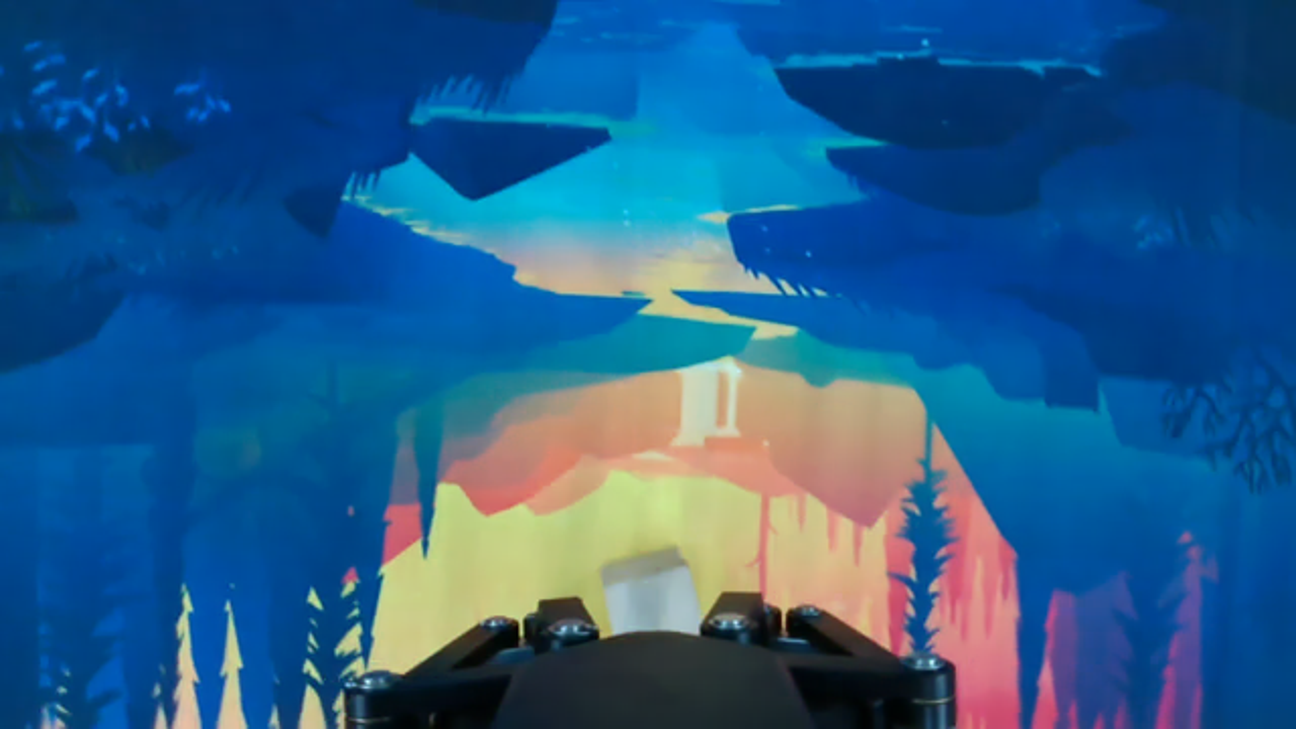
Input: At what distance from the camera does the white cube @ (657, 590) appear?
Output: I'd estimate 296 mm.
